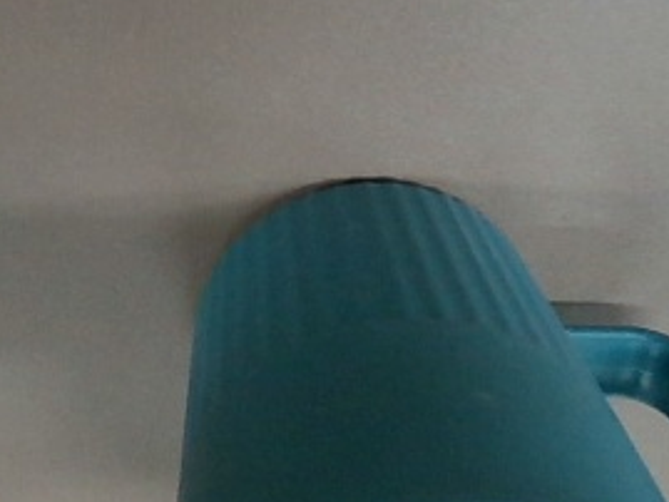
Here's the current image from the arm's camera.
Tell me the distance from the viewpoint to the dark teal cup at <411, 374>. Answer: 14.5 centimeters
